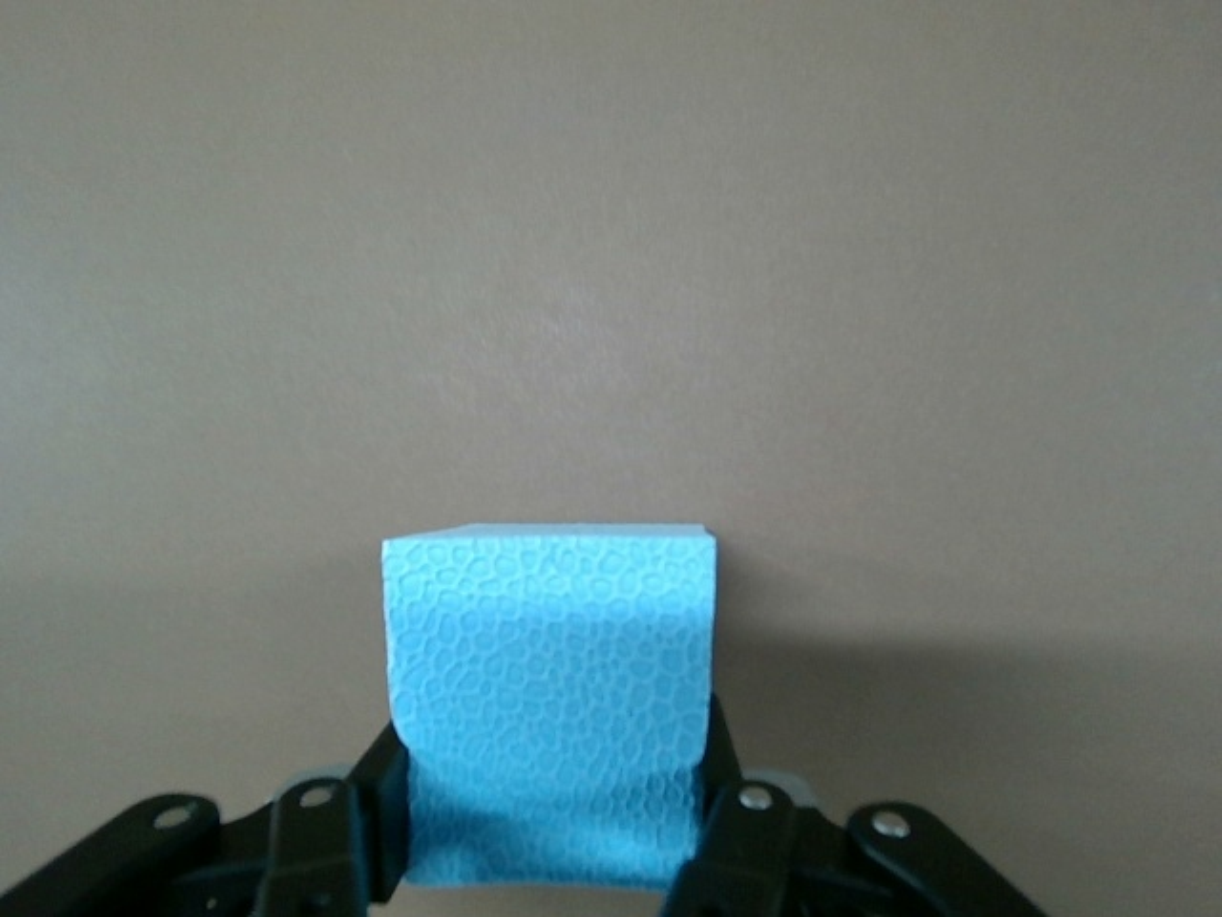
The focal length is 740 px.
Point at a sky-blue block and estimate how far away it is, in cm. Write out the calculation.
Location: (548, 648)
Endpoints: (392, 706), (707, 706)
Size in pixels = 707 − 392 = 315 px
Real size ≈ 5.5 cm
Distance = focal length × real size / size in pixels = 740 × 5.5 / 315 = 12.9 cm
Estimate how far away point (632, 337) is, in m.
0.198
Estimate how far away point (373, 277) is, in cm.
20.8
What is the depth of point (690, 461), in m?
0.195
